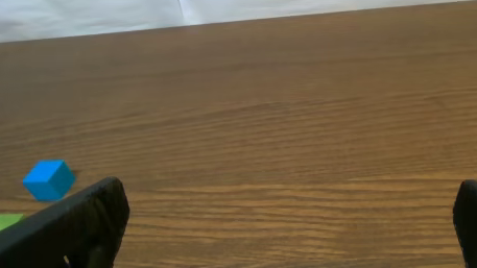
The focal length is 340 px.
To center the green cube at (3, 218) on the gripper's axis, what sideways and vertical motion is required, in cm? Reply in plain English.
You'd move 23.5 centimetres to the left and 14.8 centimetres down.
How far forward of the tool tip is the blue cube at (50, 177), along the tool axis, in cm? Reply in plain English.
Looks like 16.1 centimetres.
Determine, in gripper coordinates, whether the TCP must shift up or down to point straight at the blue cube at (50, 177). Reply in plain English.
In the tool frame, pointing straight at the blue cube at (50, 177) requires the gripper to move down.
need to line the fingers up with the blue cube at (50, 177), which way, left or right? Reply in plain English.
Confirmed: left.
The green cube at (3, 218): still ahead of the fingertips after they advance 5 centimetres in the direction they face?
yes
